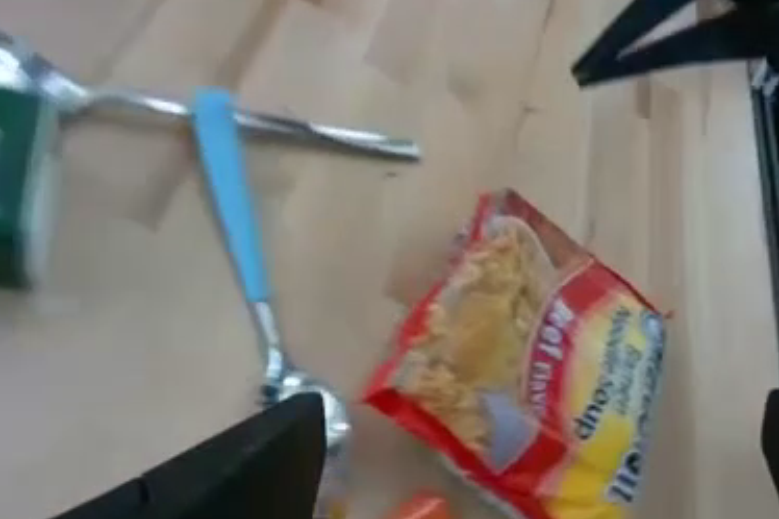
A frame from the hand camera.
Suppose the gripper extends 73 mm forward. Do the fingertips end up short of the point level with the blue-handled spoon at (240, 253)? Yes or no?
Yes.
In the picture, do the jaws of the gripper sit to the left or to the right of the blue-handled spoon at (240, 253)?
Right.
